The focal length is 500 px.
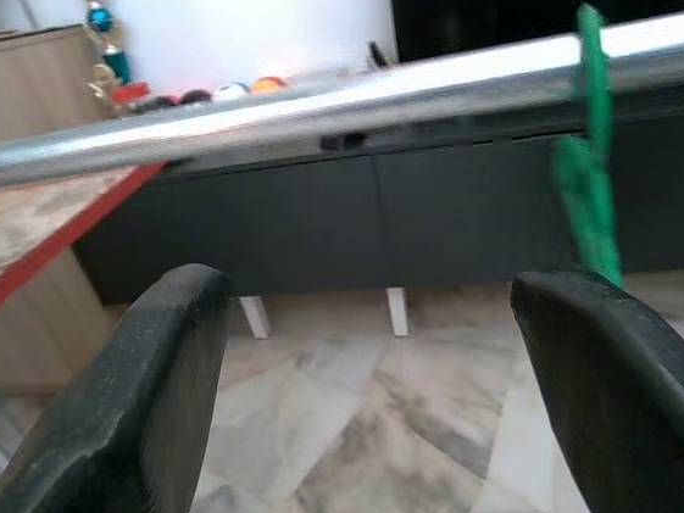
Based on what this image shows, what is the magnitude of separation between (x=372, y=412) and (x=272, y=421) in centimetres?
21.9

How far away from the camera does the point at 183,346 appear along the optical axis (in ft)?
0.230

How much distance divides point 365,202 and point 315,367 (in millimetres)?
451

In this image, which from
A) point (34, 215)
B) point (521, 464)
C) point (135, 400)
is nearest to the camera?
point (135, 400)

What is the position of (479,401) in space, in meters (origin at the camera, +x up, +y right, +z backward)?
(-0.307, 0.291, -1.047)

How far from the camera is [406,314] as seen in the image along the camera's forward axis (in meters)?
1.211

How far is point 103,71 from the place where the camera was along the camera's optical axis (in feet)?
4.090

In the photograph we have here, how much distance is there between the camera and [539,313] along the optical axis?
0.298ft

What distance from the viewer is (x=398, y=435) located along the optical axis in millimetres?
1003

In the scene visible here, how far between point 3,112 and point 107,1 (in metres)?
0.436

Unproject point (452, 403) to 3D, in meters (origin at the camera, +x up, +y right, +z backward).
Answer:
(-0.313, 0.235, -1.051)

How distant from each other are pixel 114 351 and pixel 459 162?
2.895 ft

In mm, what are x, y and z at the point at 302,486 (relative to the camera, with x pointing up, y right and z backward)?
(-438, -74, -941)

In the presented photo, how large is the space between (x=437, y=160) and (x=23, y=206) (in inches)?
25.69

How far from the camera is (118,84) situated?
1.267 metres

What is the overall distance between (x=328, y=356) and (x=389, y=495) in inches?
15.53

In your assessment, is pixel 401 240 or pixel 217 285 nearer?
pixel 217 285

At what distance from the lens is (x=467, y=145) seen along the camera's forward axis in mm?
875

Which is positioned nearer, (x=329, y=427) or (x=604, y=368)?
(x=604, y=368)

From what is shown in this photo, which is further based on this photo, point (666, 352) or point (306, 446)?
point (306, 446)

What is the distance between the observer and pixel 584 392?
0.253ft

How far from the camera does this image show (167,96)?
134.1cm

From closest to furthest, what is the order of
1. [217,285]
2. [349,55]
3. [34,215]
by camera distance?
[217,285]
[34,215]
[349,55]
